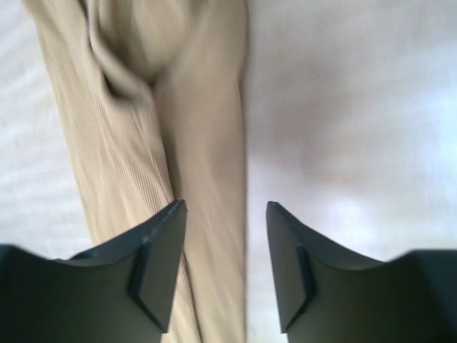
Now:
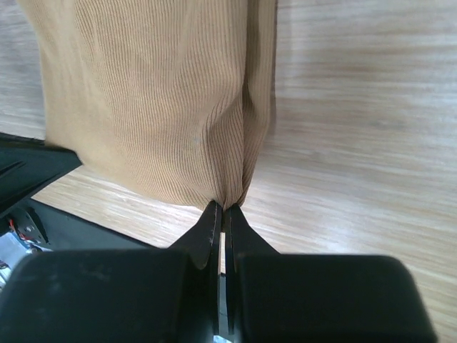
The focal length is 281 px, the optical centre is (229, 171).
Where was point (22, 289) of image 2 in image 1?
on the gripper
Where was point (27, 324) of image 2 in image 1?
on the gripper
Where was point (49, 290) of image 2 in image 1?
on the gripper
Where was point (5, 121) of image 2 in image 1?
out of view
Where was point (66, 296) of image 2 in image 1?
on the gripper
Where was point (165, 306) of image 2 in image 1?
on the gripper
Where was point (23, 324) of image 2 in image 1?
on the gripper
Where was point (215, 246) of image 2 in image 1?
on the gripper
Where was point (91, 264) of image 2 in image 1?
on the gripper
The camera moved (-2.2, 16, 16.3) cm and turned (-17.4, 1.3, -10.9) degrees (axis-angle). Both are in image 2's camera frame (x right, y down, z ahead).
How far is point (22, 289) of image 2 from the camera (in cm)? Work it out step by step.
Match in image 1: it moves with the camera, so can't triangulate
Estimated depth ≈ 3.1 cm
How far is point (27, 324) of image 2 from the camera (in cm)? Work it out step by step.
Match in image 1: it moves with the camera, so can't triangulate
Estimated depth ≈ 2.9 cm
